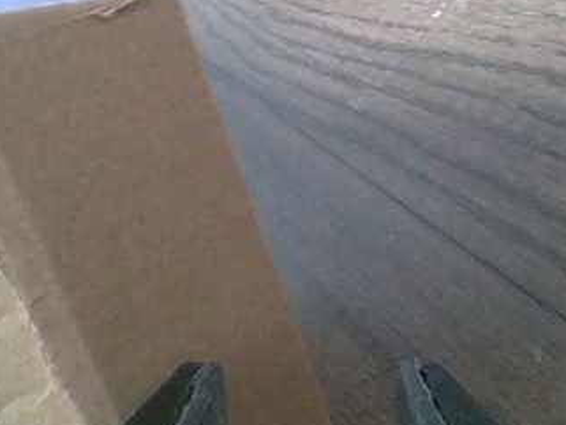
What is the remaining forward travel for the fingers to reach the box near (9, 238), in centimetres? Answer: 0.7 cm
